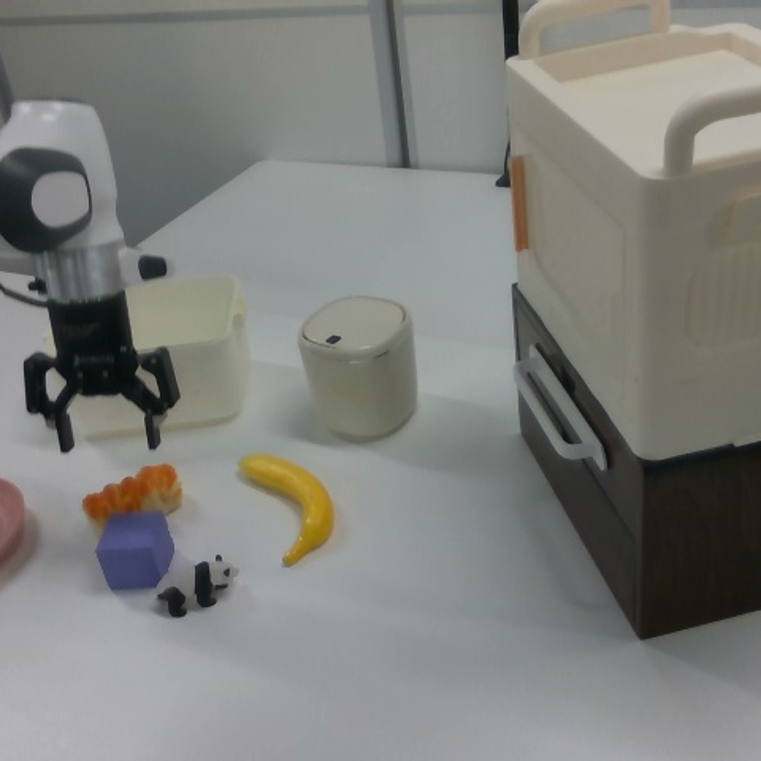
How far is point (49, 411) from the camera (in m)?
0.982
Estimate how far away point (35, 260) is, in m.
0.910
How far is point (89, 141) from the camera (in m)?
0.881
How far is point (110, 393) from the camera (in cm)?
97.3
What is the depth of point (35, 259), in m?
0.909
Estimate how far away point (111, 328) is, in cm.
93.7
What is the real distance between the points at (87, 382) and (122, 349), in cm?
5.2
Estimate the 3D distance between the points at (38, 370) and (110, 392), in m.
0.074
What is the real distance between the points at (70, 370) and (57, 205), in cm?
20.1
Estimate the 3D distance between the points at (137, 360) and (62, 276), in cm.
11.4
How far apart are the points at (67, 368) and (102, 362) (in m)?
0.037
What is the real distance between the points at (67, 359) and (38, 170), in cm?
22.2
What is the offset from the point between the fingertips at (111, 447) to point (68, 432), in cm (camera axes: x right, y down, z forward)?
-4.5, -1.7, 0.0
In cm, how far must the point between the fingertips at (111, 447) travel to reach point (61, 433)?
5.3
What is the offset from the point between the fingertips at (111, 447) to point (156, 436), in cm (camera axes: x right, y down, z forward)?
5.0, -1.2, -1.5
